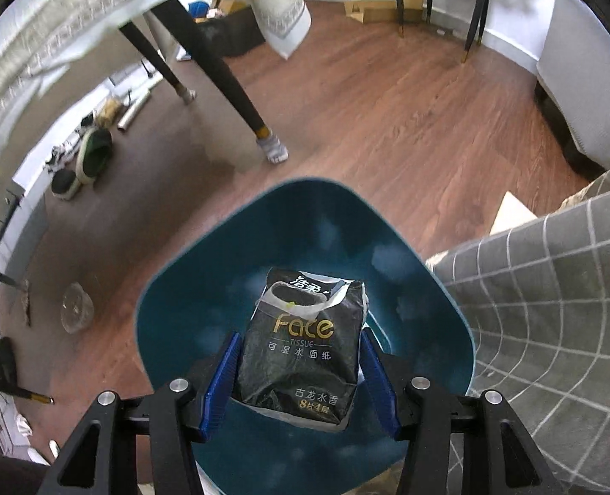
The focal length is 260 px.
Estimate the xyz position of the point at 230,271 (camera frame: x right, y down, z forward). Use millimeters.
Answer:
(-79, 25, 265)

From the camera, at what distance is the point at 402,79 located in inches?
26.50

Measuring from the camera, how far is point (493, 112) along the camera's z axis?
1.920 ft

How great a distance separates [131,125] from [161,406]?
1.167 metres

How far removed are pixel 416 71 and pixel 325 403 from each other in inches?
38.84

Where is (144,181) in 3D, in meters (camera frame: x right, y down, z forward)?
(-0.474, -0.205, 0.651)

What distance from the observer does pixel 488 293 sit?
18.7 centimetres

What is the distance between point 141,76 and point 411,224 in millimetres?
1404

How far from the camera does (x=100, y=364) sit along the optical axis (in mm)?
457

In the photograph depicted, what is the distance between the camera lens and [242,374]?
9.9 cm

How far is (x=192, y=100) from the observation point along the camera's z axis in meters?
0.781

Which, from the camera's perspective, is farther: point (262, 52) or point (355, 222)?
point (262, 52)

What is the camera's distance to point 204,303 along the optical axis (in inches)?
10.68

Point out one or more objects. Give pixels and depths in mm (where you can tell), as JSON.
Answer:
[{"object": "teal bin", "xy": [165, 294], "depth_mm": 206}, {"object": "gray checked cloth", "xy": [554, 319]}, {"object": "wood floor", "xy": [385, 121], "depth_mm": 600}, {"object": "black tissue pack", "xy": [304, 345], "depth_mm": 102}]

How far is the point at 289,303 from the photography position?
0.115m

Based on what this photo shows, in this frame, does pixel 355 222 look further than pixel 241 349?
Yes

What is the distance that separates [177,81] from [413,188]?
816 millimetres

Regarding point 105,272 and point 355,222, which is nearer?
point 355,222
